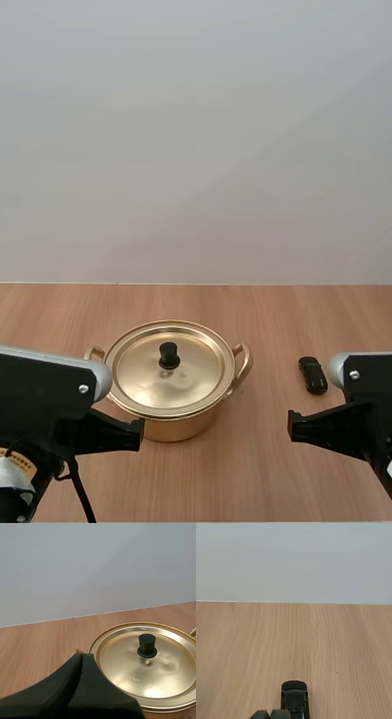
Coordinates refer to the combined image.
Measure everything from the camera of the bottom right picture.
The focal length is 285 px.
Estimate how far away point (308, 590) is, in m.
0.475
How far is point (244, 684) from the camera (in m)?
0.321
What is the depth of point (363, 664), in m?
0.356
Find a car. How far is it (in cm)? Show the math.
Location: (295, 704)
Opposite edges: (281, 708), (308, 706)
Span in pixels = sqrt((308 - 281)^2 + (708 - 706)^2) = 27 px
Real span: about 2.8 cm
Distance from the camera = focal length * real span / span in pixels = 285 * 2.8 / 27 = 29.6 cm
